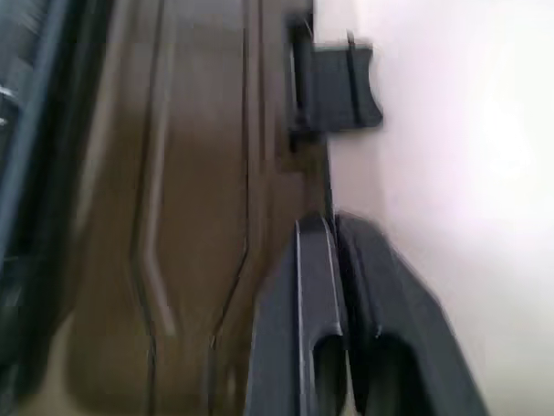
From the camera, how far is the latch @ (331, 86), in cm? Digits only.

10.8

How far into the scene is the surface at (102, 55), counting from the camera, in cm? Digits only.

11.5

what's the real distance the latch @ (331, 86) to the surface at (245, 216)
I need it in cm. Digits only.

4.7

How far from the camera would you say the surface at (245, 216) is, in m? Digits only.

0.099

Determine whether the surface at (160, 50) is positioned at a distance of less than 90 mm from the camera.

No.

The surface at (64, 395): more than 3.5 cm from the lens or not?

Yes.

